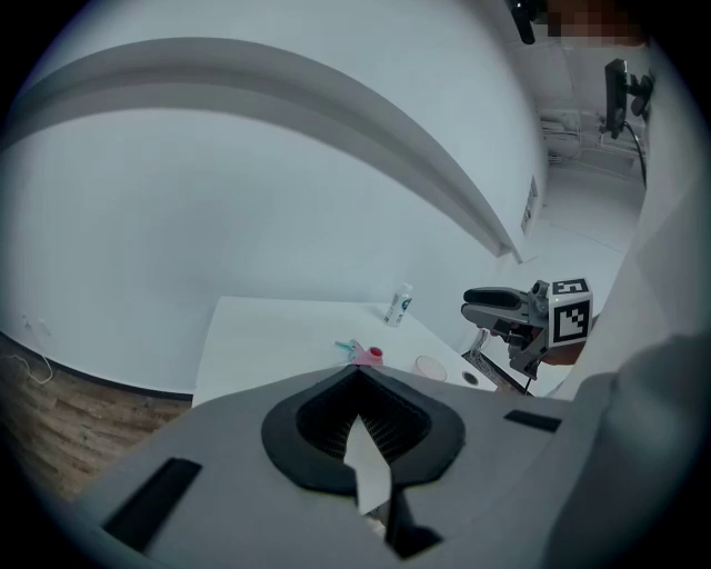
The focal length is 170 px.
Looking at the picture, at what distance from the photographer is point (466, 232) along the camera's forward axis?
102.7 centimetres

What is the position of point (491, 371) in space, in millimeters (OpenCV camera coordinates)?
(1943, 1254, 1884)

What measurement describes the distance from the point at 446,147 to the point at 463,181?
261 millimetres

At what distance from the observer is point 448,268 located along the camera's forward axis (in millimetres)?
1079

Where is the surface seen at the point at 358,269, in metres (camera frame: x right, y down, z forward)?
(0.005, -0.071, 0.758)

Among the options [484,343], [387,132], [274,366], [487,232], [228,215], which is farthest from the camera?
[484,343]

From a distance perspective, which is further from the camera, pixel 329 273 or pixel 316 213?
pixel 329 273

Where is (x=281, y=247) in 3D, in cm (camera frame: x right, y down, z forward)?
(-27.4, -13.8, 57.1)

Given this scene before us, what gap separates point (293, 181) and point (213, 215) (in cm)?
28.8

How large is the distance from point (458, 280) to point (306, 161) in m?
1.275

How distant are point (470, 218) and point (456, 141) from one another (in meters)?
0.613

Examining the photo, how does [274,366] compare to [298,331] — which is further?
[298,331]

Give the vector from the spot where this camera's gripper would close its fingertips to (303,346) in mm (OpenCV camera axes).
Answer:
(-150, 109, 311)

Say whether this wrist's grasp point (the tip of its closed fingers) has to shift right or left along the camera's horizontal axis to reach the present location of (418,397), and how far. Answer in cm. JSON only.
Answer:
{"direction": "right", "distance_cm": 2.0}

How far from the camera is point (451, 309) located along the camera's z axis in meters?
1.350

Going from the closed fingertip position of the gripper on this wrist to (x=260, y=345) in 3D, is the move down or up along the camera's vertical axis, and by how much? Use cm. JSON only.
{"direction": "down", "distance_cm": 9.5}

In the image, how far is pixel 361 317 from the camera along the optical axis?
0.667 meters

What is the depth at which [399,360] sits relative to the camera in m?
0.483

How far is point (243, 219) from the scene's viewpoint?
47.5cm

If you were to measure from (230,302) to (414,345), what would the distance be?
662 mm

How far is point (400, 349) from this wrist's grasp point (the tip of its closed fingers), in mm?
481

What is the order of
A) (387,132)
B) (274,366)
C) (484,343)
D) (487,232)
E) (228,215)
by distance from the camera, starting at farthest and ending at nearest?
1. (484,343)
2. (487,232)
3. (387,132)
4. (228,215)
5. (274,366)

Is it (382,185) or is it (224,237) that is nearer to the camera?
(224,237)

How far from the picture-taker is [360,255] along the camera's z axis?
733 mm

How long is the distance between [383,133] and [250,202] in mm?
576

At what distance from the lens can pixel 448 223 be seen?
90.8 centimetres

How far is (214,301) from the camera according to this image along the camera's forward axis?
52.3cm
